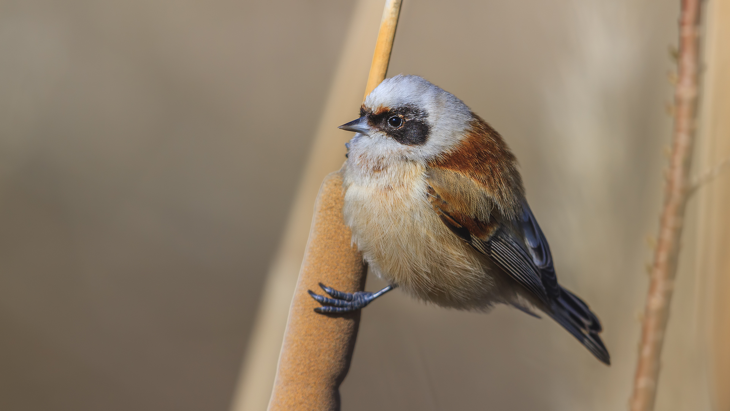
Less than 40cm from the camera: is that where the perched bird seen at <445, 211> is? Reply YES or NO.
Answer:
YES
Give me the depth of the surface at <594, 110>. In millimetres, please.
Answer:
164mm
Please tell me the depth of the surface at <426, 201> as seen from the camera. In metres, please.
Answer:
0.161m
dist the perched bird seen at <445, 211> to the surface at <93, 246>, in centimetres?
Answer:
14.0cm
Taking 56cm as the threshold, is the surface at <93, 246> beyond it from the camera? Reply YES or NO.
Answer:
NO
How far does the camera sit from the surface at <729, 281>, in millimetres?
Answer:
130mm
